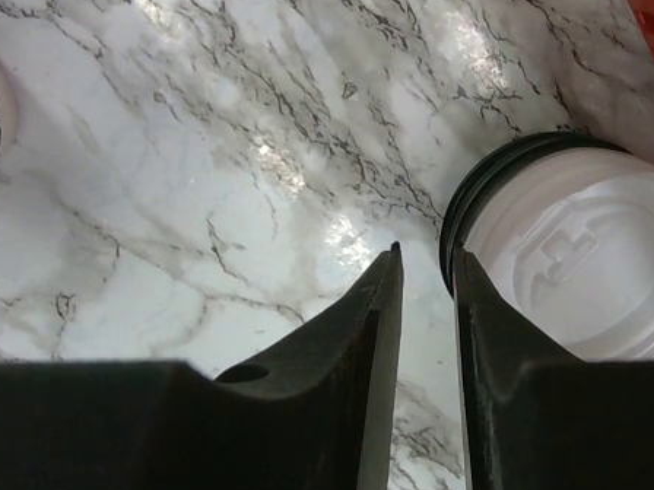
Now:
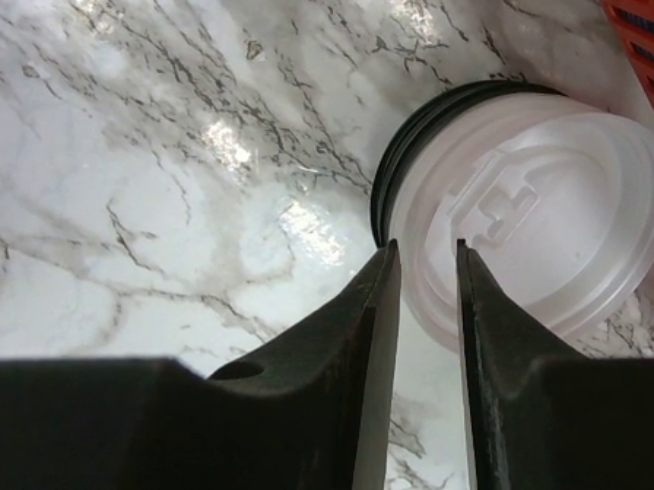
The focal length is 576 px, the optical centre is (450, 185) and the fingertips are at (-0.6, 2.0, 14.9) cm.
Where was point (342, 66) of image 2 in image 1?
[425, 109]
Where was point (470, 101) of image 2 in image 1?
[541, 151]
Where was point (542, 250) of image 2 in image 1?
[595, 291]
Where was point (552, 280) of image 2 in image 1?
[602, 320]
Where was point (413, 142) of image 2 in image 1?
[487, 184]
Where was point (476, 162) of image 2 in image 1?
[545, 209]
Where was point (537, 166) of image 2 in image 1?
[598, 215]
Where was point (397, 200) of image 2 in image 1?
[469, 236]
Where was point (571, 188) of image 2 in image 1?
[627, 238]
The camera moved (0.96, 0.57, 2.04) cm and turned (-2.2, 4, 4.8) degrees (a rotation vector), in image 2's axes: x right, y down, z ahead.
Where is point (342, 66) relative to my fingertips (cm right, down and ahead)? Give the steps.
In image 1: (425, 109)
Lens distortion: small
Corrected for the turn = (425, 109) rotated by (2.2, -4, -4.8) degrees = (377, 90)
Disparity in x = 377 − 342 = 35 px
Pixels from centre = 377 − 450 = -73 px
Depth = (focal length × move right − pixels from centre × move ahead) ÷ disparity = (576 × 0.96 − (-73) × 2.04) ÷ 35 = (552.96 − (-148.92)) ÷ 35 = 701.88 ÷ 35 = 20.1 cm
Right of the camera = (x − centre x) × depth ÷ focal length = (342 − 450) × 20.1 ÷ 576 = -3.8 cm
Down from the camera = (y − centre y) × depth ÷ focal length = (66 − 185) × 20.1 ÷ 576 = -4.2 cm
Offset = (right, down, depth) − fingertips = (-3.8, -4.2, 20.1) − (-0.6, 2.0, 14.9) = (-3.2, -6.2, 5.2) cm
Between the fingers? no
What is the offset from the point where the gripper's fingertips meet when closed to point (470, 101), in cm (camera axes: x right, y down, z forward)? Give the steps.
In image 1: (541, 151)
Lens distortion: small
Corrected for the turn = (541, 151) rotated by (2.2, -4, -4.8) degrees = (496, 123)
Disparity in x = 496 − 470 = 26 px
Pixels from centre = 496 − 450 = 46 px
Depth = (focal length × move right − pixels from centre × move ahead) ÷ disparity = (576 × 0.96 − 46 × 2.04) ÷ 26 = (552.96 − 93.84) ÷ 26 = 459.12 ÷ 26 = 17.7 cm
Right of the camera = (x − centre x) × depth ÷ focal length = (470 − 450) × 17.7 ÷ 576 = 0.6 cm
Down from the camera = (y − centre y) × depth ÷ focal length = (101 − 185) × 17.7 ÷ 576 = -2.6 cm
Offset = (right, down, depth) − fingertips = (0.6, -2.6, 17.7) − (-0.6, 2.0, 14.9) = (1.2, -4.6, 2.8) cm
Between the fingers? no
